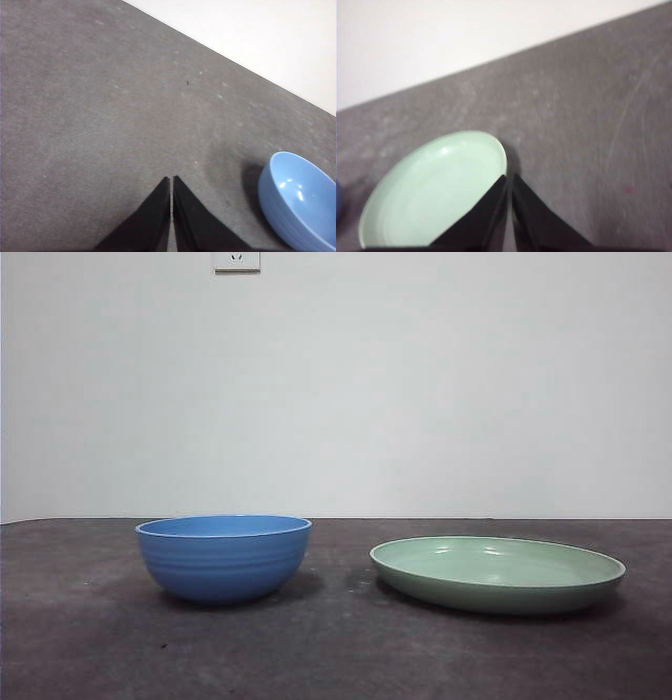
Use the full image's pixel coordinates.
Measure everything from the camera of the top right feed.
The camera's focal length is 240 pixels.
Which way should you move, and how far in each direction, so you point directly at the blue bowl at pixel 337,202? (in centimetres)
Left 24.5 centimeters and down 15.4 centimeters
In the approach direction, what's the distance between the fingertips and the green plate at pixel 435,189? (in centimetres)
About 17.2 centimeters
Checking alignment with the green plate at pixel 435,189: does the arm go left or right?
Left
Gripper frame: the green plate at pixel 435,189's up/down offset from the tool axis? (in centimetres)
Down 13.1 centimeters
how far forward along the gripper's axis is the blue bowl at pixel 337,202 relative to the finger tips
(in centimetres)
About 17.3 centimeters
